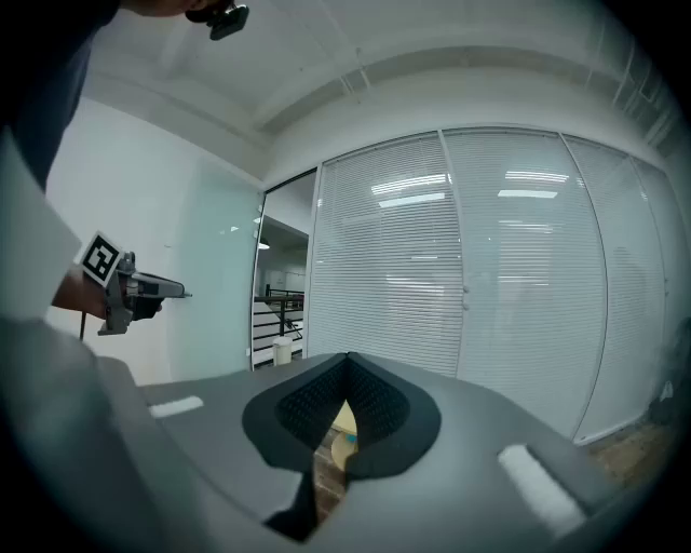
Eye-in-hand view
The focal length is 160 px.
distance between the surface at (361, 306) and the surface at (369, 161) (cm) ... 113.4
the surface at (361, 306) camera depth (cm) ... 111.0
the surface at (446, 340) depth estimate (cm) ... 84.3
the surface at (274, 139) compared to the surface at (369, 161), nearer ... surface at (369, 161)
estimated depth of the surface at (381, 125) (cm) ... 110.3
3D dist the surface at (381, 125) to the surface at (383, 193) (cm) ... 69.9
